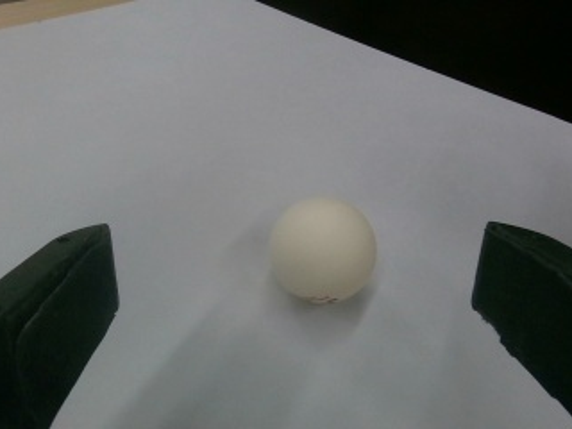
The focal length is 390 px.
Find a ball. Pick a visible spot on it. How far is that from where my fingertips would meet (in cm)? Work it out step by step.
Where the fingertips would meet: pixel (288, 240), depth ≈ 11.4 cm
Ball: pixel (322, 247), depth ≈ 13.2 cm
Forward = object depth − fingertip depth = 13.2 − 11.4 = 1.8 cm
Right of the fingertips ≈ 1.3 cm
Down from the fingertips ≈ 0.4 cm
Distance = √(forward² + right² + down²) = √(1.8² + 1.3² + 0.4²) = 2.3 cm
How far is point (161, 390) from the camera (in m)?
0.13
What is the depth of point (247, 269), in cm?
16.4
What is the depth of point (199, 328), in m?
0.14
